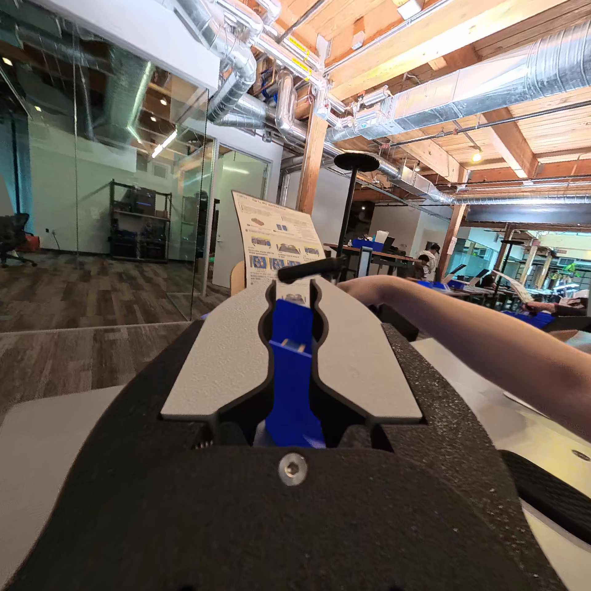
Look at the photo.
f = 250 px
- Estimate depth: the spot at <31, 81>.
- Approximately 415.6 cm.
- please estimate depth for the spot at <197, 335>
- Estimated at 8.7 cm.
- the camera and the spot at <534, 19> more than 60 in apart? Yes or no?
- Yes
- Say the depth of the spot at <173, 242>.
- About 424.7 cm from the camera.
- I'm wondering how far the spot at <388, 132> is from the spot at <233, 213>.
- ~291.3 cm
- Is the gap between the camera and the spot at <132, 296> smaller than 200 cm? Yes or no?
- No
